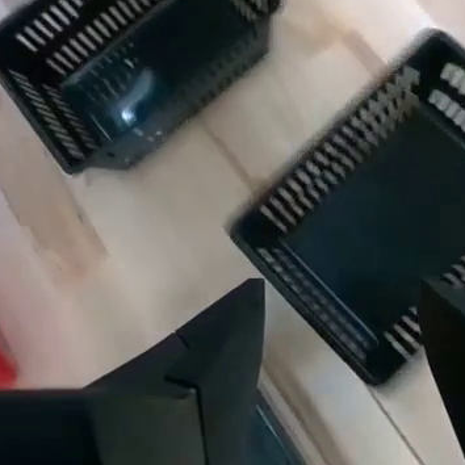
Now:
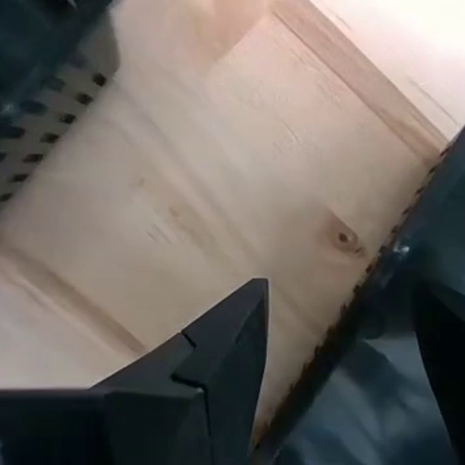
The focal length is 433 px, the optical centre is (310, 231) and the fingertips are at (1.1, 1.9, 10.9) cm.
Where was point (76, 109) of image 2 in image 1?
[253, 63]
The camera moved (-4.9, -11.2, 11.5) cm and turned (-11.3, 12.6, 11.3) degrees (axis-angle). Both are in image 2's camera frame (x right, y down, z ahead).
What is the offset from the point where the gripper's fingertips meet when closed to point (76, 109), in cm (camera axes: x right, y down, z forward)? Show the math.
Match in image 1: (253, 63)
Lens distortion: small
With the camera's turn undone = (253, 63) rotated by (11.3, -12.6, -11.3) degrees = (92, -33)
Parallax in y = -33 - 109 = -142 px
Pixels from centre = -33 - 231 = -264 px
Depth = (focal length * move down - pixels from centre * move ahead) / parallax = (433 * (-11.2) - (-264) * 11.5) / (-142) = (-4849.6 - (-3036)) / (-142) = -1813.6 / (-142) = 12.8 cm
Right of the camera = (x - centre x) * depth / focal length = (76 - 310) * 12.8 / 433 = -6.9 cm
Down from the camera = (y - centre y) * depth / focal length = (109 - 231) * 12.8 / 433 = -3.6 cm
Offset = (right, down, depth) - fingertips = (-6.9, -3.6, 12.8) - (1.1, 1.9, 10.9) = (-8.0, -5.5, 1.9) cm
Between the fingers? no
